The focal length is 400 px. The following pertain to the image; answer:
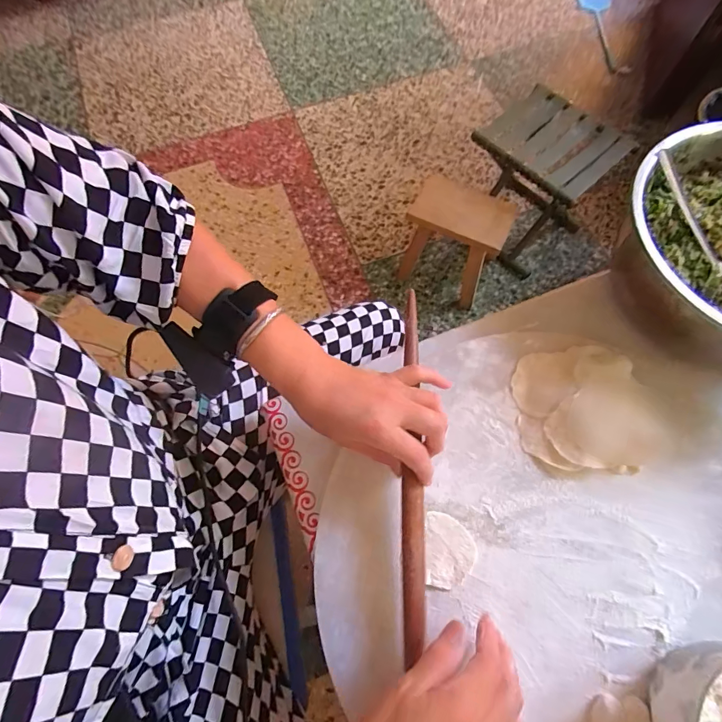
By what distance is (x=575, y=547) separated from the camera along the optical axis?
0.367m

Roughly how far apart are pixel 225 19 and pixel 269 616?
2040 mm

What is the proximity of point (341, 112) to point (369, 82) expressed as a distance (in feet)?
0.612

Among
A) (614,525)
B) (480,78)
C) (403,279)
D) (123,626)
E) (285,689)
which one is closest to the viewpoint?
(123,626)

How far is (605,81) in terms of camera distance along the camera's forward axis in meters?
1.403

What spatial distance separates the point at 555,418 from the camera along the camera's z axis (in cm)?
39.4

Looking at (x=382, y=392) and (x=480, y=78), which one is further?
(x=480, y=78)

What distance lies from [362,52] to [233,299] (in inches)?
64.19

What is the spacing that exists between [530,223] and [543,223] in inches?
2.68

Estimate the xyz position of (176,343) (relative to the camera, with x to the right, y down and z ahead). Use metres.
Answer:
(-0.157, -0.015, 0.342)

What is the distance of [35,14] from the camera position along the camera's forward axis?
1635 millimetres

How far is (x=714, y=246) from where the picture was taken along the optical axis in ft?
1.427

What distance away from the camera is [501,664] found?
0.285m

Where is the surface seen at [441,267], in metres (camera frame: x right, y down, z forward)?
(0.239, -0.278, 1.192)

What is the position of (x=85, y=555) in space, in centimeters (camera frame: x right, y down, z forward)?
(-15.7, 11.1, 23.0)

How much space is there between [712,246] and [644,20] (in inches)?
71.06

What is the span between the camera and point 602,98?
4.575 feet

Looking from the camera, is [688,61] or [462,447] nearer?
[462,447]

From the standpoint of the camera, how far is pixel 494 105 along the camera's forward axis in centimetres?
141.1

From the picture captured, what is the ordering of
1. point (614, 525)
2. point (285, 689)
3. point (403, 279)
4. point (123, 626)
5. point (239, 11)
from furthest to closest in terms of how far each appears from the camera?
point (239, 11)
point (403, 279)
point (285, 689)
point (614, 525)
point (123, 626)

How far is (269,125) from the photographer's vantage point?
1.409 m

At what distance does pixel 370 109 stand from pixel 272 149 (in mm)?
376

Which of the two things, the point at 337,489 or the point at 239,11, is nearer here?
the point at 337,489
